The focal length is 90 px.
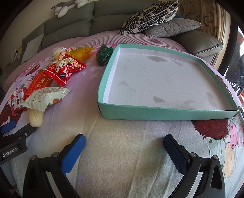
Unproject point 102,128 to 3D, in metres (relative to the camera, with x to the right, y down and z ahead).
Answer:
(-0.026, 0.026, 0.112)

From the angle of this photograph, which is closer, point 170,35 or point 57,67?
point 57,67

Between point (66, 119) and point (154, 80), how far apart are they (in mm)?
163

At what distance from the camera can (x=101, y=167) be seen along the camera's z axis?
83 millimetres

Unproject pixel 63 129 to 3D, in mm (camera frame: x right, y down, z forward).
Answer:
(-84, 30, 109)

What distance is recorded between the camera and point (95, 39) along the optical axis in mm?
394

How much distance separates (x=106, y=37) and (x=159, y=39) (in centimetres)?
28.7

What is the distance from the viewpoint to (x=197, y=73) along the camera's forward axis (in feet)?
0.657

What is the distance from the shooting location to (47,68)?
13.8 centimetres

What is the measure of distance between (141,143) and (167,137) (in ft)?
0.099

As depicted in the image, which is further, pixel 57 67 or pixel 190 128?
pixel 57 67

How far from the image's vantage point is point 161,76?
17.4 centimetres

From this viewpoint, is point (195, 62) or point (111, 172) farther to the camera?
point (195, 62)

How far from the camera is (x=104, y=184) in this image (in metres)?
0.072

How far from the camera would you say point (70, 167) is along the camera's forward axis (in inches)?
2.45

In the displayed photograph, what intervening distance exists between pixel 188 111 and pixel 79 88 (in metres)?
0.178

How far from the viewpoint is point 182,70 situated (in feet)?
0.652
